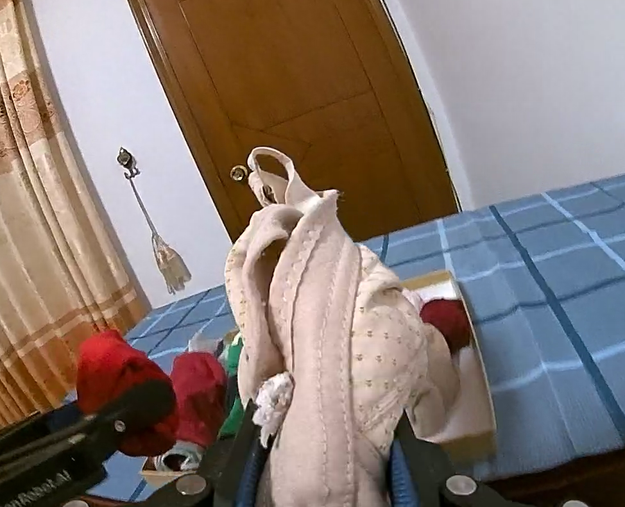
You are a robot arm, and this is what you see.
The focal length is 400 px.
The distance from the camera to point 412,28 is 1346 millimetres.
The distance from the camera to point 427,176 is 1506 millimetres.
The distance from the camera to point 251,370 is 109 millimetres.
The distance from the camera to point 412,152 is 1480 millimetres.
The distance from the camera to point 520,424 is 227 millimetres.
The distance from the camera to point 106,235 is 1374 millimetres.
